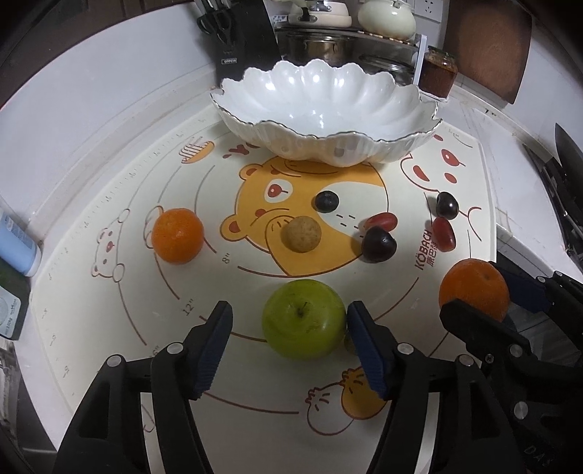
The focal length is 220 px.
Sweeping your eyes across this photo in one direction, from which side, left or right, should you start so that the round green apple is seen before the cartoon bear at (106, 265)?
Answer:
right
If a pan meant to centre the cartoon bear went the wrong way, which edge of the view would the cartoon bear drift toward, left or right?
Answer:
left
